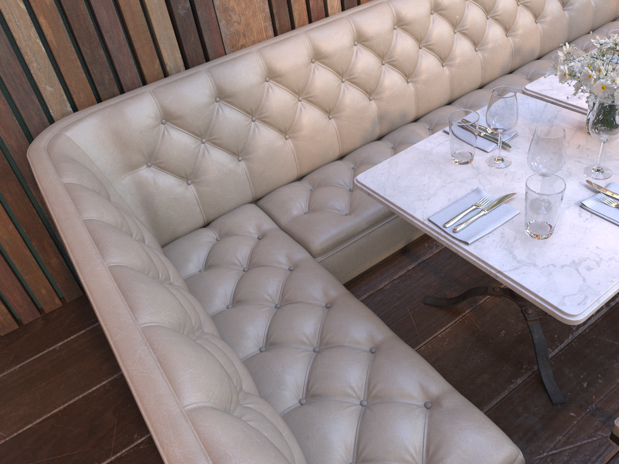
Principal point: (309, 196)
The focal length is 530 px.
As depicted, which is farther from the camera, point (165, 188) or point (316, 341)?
point (165, 188)

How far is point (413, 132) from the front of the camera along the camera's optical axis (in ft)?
8.47

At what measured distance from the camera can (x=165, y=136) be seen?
6.86ft

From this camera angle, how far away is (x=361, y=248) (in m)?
2.16

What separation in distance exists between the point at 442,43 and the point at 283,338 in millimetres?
1707

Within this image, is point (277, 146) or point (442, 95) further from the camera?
point (442, 95)

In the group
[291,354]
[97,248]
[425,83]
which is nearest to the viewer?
[97,248]

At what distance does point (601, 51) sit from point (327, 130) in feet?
3.74

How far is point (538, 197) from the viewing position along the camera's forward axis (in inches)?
51.1

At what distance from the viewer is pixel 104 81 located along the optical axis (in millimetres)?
2094

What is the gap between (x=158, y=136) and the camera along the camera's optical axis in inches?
82.2

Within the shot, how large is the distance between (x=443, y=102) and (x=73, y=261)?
81.0 inches

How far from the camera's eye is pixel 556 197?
129 cm

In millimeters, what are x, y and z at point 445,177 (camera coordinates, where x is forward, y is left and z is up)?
(1656, -420, 56)

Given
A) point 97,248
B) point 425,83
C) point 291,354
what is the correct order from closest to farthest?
point 97,248
point 291,354
point 425,83

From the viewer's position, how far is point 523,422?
5.55 feet

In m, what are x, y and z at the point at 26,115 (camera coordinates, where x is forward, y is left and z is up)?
(1.99, 1.05, 0.30)

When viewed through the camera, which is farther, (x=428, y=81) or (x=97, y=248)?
(x=428, y=81)

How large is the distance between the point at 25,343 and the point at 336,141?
1612mm

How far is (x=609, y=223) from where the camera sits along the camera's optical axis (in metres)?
1.40

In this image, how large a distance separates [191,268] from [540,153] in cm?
132

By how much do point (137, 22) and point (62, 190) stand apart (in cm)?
82

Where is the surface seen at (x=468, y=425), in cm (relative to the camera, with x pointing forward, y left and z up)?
(138, -41, -59)
